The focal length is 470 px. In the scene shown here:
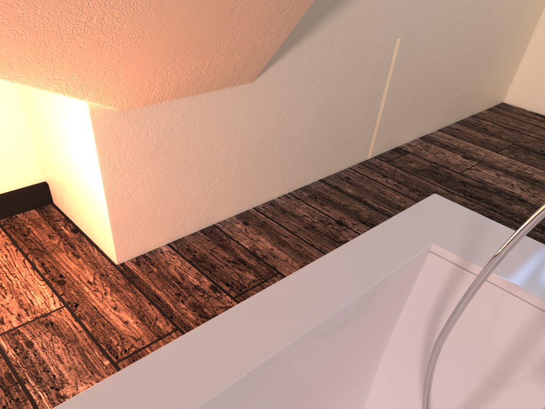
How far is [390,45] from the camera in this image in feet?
6.81

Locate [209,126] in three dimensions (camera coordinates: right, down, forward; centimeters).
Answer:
(-21, -33, 160)

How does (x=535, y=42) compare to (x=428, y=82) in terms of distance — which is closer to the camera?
(x=428, y=82)

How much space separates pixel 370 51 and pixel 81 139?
49.3 inches

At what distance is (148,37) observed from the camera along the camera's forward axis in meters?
1.08

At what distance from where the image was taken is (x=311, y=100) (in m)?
1.90

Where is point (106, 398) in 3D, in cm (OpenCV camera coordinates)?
(-17, 18, 48)

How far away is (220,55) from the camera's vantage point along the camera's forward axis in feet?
4.38

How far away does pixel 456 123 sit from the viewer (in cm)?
298

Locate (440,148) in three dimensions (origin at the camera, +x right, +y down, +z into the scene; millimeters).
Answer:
(946, -418, 2649)

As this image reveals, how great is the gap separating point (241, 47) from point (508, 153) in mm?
1935

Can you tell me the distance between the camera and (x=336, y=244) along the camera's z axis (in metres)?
1.84

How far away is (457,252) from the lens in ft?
2.35

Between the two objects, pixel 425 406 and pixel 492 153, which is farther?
pixel 492 153

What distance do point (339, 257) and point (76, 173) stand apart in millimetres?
1166

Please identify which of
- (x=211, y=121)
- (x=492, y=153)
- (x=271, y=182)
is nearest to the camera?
(x=211, y=121)

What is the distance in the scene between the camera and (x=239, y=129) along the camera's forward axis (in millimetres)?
1705

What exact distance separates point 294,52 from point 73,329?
3.89 ft

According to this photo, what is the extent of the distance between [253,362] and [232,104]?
4.05 ft

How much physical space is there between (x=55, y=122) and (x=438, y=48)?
6.05 feet

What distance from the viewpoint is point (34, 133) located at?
1729mm

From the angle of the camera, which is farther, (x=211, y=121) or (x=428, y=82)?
(x=428, y=82)

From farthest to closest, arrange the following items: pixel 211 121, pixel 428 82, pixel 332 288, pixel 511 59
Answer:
1. pixel 511 59
2. pixel 428 82
3. pixel 211 121
4. pixel 332 288
